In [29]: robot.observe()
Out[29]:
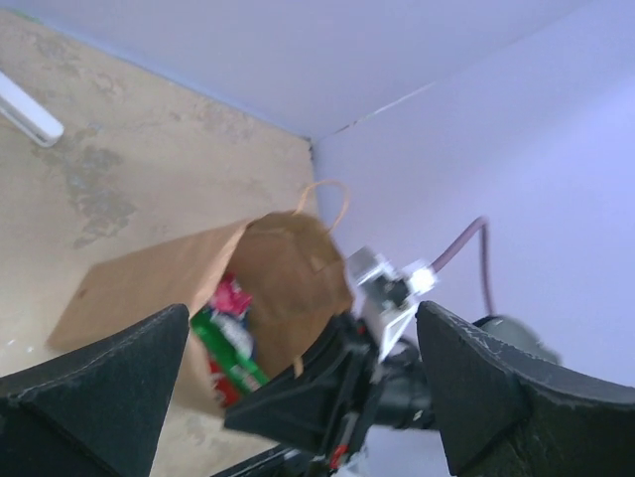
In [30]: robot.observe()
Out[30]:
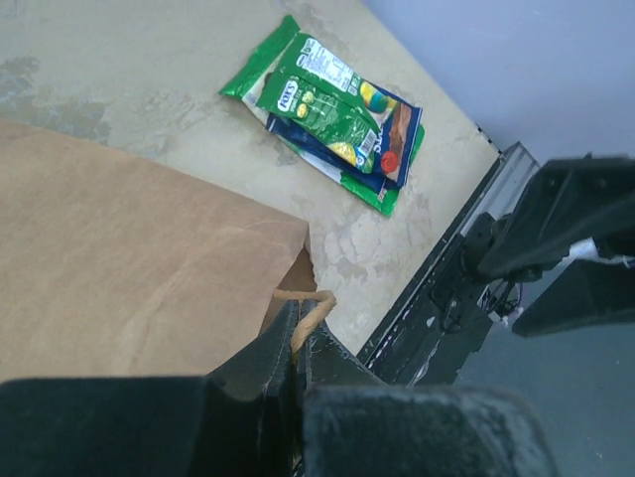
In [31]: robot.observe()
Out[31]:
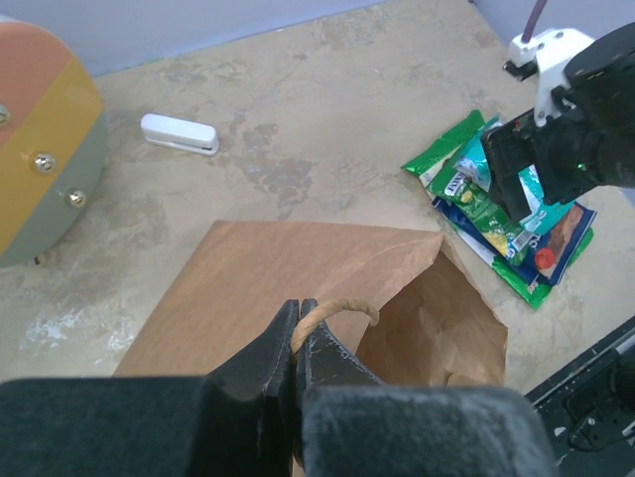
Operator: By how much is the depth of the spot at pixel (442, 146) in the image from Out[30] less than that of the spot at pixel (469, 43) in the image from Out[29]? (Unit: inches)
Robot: 5.3 inches.
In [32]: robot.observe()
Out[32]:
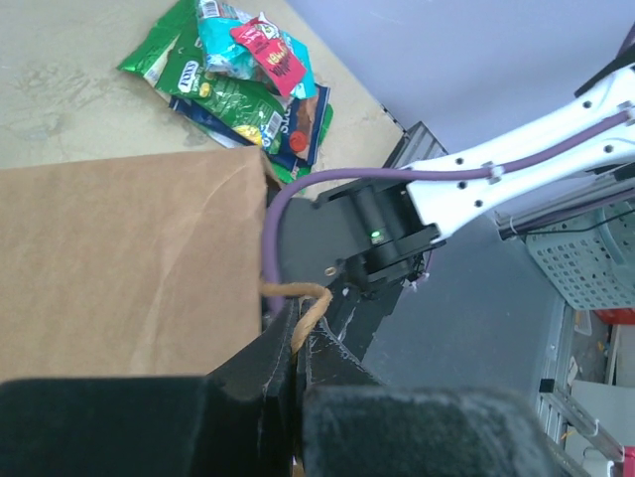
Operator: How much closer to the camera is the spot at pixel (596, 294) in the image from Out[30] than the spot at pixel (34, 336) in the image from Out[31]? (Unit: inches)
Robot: 8.3 inches.
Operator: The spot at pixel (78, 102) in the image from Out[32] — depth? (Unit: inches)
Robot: Approximately 17.8 inches.
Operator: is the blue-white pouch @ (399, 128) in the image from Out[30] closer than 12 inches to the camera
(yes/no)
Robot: No.
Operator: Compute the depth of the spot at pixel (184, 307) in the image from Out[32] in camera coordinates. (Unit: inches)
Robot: Approximately 7.6 inches.
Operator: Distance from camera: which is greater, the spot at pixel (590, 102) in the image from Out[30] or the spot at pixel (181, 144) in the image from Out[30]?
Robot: The spot at pixel (590, 102) in the image from Out[30].
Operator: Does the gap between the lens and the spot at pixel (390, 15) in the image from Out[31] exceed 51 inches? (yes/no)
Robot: No.
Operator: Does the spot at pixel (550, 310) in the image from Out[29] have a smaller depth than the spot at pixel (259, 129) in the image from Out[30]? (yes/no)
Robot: No.
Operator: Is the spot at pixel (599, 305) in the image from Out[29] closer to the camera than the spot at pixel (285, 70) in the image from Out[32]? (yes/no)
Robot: No.
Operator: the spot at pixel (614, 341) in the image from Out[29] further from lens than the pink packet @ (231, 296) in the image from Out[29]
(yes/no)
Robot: Yes.
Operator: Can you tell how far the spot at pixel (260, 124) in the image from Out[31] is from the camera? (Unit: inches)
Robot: Approximately 23.7 inches.
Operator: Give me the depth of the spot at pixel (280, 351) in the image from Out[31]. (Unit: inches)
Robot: Approximately 3.6 inches.
